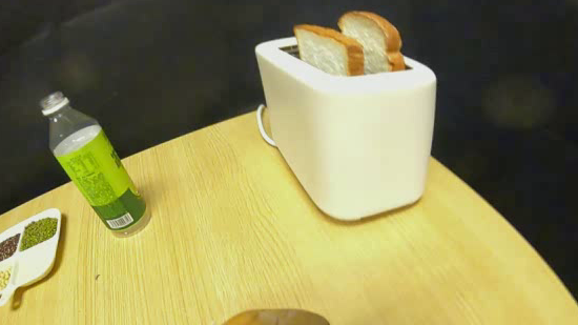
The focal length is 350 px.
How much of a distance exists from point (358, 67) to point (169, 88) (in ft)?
1.30

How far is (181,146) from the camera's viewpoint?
54.3 cm

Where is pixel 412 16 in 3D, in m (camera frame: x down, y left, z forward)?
(-0.367, -0.284, 0.634)

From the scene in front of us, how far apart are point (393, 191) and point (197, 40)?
1.401 feet

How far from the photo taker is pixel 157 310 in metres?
0.27

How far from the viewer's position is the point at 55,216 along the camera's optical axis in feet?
1.36

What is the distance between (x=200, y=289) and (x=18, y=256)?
299mm

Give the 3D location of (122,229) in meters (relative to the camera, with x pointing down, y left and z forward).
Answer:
(0.086, 0.196, 0.359)

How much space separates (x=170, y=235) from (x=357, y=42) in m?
0.30

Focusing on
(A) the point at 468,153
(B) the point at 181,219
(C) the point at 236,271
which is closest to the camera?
(C) the point at 236,271

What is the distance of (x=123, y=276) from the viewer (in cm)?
31.4

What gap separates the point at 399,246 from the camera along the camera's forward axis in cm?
30.6

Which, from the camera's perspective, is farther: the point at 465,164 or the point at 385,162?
the point at 465,164

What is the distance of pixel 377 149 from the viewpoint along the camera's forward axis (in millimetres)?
285

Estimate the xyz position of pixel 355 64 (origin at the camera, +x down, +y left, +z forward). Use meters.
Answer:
(-0.093, -0.059, 0.271)

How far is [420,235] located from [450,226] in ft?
0.12

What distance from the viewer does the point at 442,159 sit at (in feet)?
2.47

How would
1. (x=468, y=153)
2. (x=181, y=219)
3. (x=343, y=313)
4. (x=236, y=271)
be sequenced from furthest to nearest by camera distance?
(x=468, y=153) > (x=181, y=219) > (x=236, y=271) > (x=343, y=313)

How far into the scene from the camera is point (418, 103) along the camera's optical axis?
0.885 feet

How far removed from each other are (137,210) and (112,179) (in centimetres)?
5.9

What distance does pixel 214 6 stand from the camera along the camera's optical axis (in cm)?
52.3

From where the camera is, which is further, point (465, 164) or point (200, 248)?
point (465, 164)

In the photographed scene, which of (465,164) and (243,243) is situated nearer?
(243,243)
